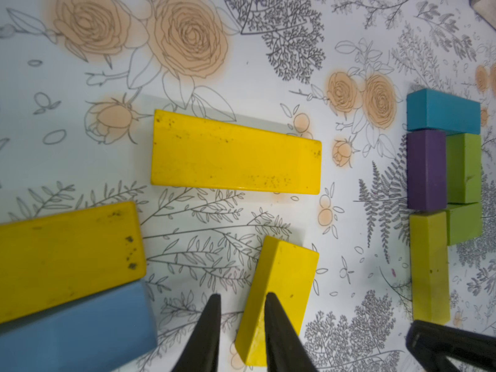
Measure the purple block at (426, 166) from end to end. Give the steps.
Real size ≈ 6.0 cm
Edges: (426, 129), (427, 210)
Apparent size = sqrt((427 - 426)^2 + (210 - 129)^2) = 81 px
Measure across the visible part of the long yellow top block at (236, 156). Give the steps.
Real size ≈ 2.9 cm
Edges: (235, 188), (238, 125)
Apparent size = sqrt((238 - 235)^2 + (188 - 125)^2) = 63 px
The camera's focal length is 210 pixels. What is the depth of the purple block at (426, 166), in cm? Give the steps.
Distance from the camera = focal length * real size / apparent size = 210 * 6.0 / 81 = 15.6 cm
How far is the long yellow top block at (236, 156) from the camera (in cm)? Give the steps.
Distance from the camera = focal length * real size / apparent size = 210 * 2.9 / 63 = 9.7 cm
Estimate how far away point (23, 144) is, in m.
0.081
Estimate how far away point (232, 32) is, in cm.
11.4
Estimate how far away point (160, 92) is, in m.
0.100
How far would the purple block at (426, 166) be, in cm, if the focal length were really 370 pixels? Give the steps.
Distance from the camera = focal length * real size / apparent size = 370 * 6.0 / 81 = 27.4 cm
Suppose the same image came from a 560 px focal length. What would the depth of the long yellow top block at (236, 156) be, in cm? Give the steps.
Distance from the camera = focal length * real size / apparent size = 560 * 2.9 / 63 = 25.8 cm
